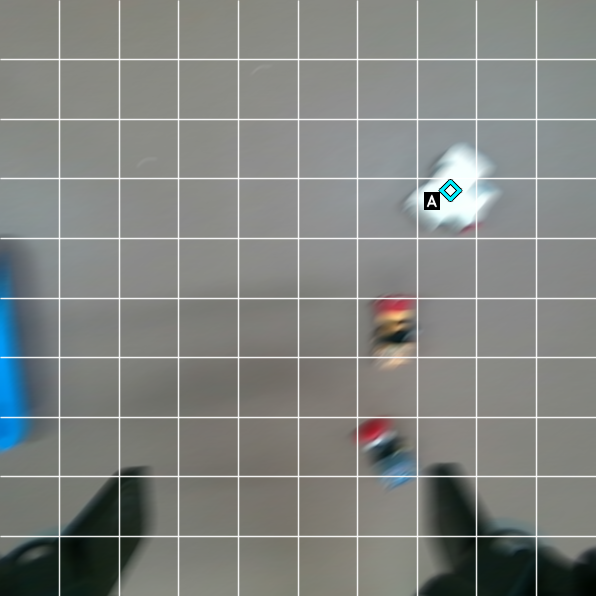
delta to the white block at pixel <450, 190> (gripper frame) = right: 15 cm / up: 13 cm / forward: 36 cm
